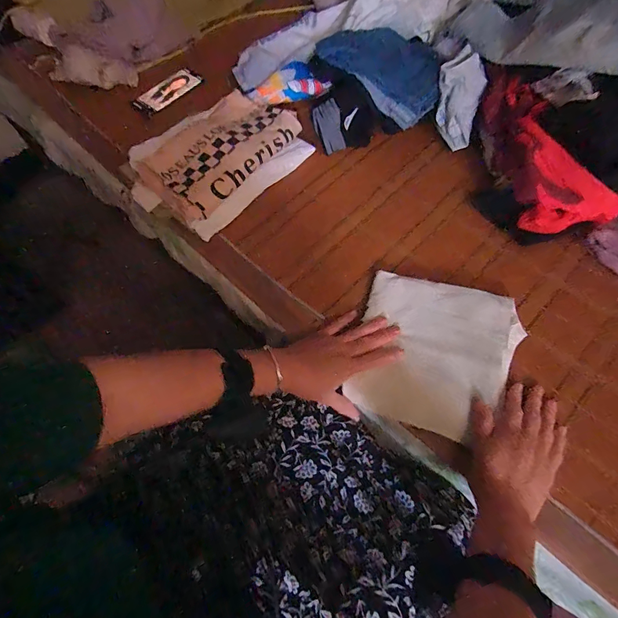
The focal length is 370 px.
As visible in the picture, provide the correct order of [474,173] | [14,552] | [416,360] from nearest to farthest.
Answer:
[14,552] → [416,360] → [474,173]

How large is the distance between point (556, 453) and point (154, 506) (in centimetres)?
47.6

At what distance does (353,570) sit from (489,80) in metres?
0.76

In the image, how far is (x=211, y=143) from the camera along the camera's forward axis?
2.104 ft

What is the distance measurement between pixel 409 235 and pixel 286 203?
0.22 metres

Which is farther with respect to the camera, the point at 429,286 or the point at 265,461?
the point at 429,286

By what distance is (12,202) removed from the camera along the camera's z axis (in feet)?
2.56

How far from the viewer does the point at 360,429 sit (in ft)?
1.61

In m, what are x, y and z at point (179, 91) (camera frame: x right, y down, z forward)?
(-0.286, -0.481, 0.809)

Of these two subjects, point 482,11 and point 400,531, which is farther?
point 482,11

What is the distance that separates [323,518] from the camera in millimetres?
444

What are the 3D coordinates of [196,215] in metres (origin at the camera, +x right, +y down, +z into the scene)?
(-0.189, -0.157, 0.613)

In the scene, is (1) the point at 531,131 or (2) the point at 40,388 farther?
(1) the point at 531,131

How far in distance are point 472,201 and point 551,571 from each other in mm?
525

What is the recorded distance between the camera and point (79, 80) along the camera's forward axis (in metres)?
0.84

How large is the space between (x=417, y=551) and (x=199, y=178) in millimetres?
613

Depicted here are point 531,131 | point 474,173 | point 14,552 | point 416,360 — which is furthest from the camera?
point 474,173

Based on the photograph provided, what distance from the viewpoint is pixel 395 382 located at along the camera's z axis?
19.30 inches

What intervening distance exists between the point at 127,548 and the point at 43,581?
0.246 feet

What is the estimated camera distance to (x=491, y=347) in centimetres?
49.5

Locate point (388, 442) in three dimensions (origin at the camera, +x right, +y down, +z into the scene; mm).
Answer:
(103, 174, 479)

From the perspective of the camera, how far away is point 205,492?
43.8cm

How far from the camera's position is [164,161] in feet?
2.06
